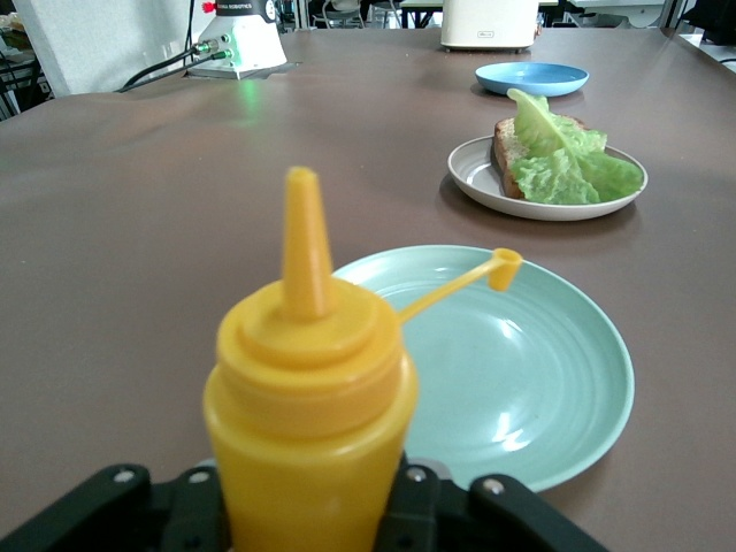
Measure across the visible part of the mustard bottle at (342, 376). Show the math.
Real size ~ 4.7 cm
Opposite edges: (216, 347), (416, 393)
Size in pixels = sqrt((416 - 216)**2 + (393 - 347)**2) = 205 px
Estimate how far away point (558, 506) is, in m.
0.206
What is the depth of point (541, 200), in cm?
41.5
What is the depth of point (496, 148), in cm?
51.0
